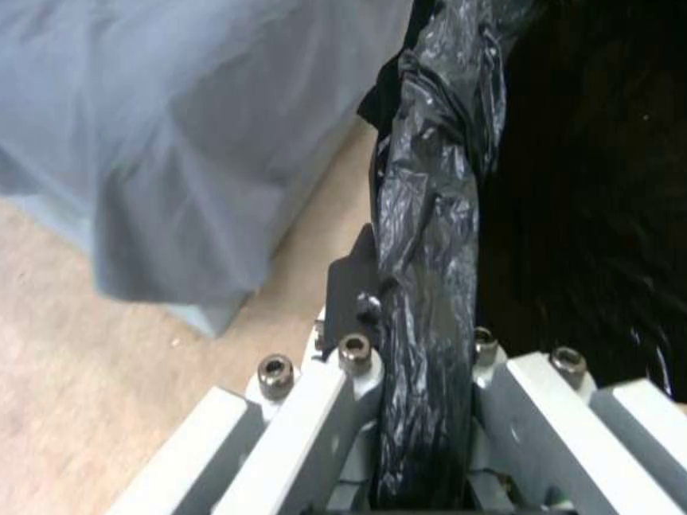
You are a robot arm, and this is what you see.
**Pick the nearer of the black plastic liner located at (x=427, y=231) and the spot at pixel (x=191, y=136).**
It's the black plastic liner located at (x=427, y=231).

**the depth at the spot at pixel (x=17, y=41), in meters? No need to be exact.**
The depth is 0.36 m.

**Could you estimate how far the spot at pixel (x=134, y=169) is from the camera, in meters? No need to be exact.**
0.31 m from the camera.

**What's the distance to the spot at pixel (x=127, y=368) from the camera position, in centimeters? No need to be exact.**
I'd say 52 cm.

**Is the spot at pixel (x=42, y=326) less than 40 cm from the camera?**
Nope.

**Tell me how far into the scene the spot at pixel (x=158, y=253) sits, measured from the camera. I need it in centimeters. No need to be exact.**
The spot at pixel (x=158, y=253) sits about 36 cm away.

